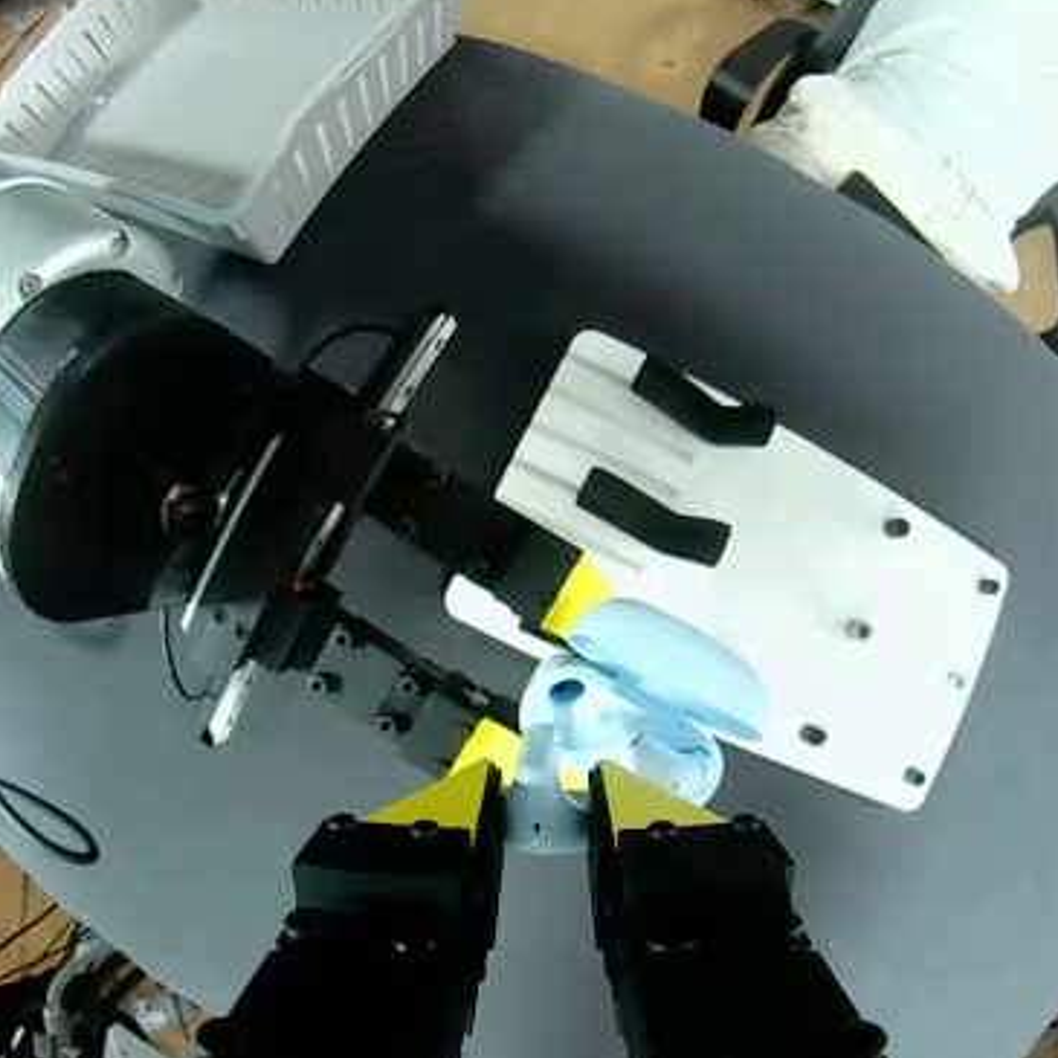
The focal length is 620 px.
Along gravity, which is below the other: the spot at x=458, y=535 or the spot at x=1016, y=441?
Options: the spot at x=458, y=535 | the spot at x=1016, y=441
the spot at x=1016, y=441

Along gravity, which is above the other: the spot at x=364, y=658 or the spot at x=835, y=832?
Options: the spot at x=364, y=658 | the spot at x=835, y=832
the spot at x=364, y=658

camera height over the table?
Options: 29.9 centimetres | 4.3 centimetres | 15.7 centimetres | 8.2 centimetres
29.9 centimetres

